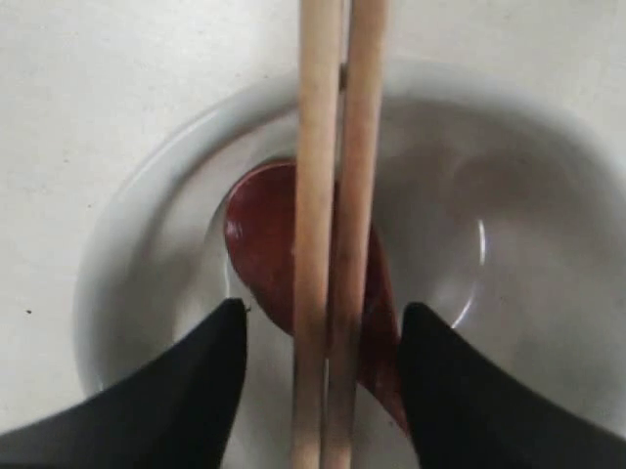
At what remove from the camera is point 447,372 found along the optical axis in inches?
3.38

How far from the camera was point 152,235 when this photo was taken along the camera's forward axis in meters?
0.113

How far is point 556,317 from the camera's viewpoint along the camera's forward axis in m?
0.129

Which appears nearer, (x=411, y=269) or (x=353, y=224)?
(x=353, y=224)

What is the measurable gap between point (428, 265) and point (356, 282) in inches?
2.18

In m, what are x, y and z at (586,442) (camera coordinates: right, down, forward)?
(0.035, 0.029, 0.063)

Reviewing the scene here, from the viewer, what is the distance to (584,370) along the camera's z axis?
12.2 centimetres

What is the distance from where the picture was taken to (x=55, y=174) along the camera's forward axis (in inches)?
5.81

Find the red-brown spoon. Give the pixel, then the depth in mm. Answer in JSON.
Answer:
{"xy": [259, 235], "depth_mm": 126}

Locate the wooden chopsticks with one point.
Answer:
(333, 147)

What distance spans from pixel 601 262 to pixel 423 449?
2.43 inches

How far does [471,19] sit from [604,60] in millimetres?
39

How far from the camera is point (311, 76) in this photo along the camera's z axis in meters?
0.088

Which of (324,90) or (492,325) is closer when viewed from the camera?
(324,90)

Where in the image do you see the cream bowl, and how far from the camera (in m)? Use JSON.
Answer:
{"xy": [138, 225], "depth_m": 0.105}

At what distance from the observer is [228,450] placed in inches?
5.52

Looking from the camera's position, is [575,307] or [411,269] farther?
[411,269]

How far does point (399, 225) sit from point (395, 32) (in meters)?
0.055

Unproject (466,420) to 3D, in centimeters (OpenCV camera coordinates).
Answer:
(2.4, 3.2, 7.6)

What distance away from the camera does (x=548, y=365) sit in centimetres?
13.0
